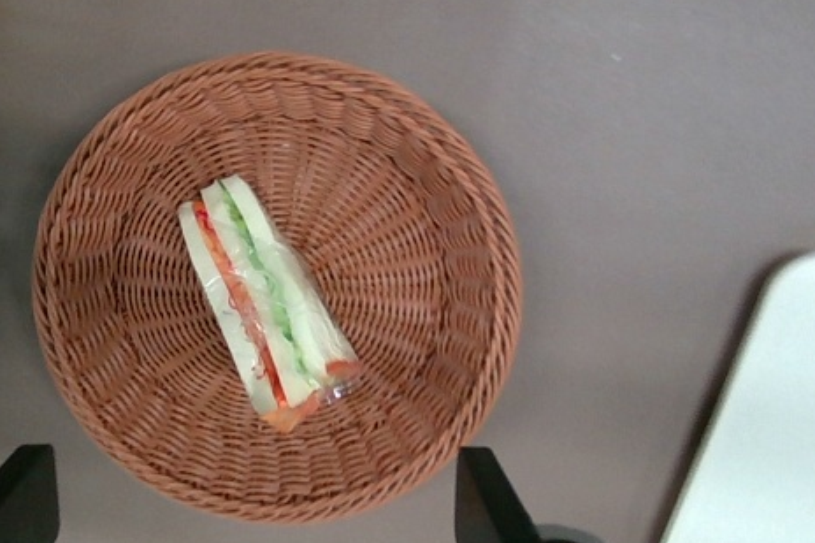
Question: If the two vertical halves of the frame changed places, would the sandwich be found to the right of the centre line?
Answer: Yes

Question: Is the sandwich less or more of a hazard to an arm working on the right side of the view than to one on the left?
Answer: Less

